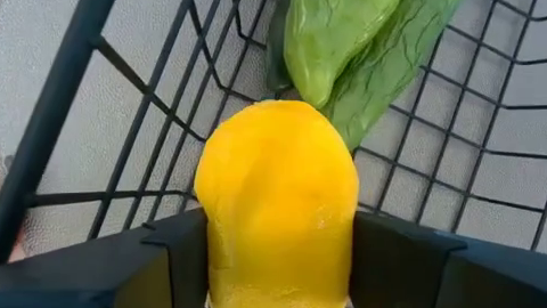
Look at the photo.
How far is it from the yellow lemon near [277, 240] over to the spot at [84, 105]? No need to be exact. The estimated distance from the spot at [84, 105] to the yellow lemon near [277, 240] is 13 centimeters.
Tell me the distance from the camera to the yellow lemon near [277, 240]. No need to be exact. The distance from the camera to the yellow lemon near [277, 240] is 9 centimeters.
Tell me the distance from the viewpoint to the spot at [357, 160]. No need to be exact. From the viewpoint of this photo, the spot at [357, 160] is 21 centimeters away.
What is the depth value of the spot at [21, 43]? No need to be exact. The estimated depth of the spot at [21, 43] from the camera is 16 centimeters.
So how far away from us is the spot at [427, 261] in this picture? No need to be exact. Seen from the camera, the spot at [427, 261] lies at a depth of 7 centimeters.
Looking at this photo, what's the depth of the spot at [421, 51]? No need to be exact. The camera is separated from the spot at [421, 51] by 17 centimeters.
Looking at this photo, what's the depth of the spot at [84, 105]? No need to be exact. From where the picture was taken, the spot at [84, 105] is about 17 centimeters away.
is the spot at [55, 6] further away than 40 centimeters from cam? No
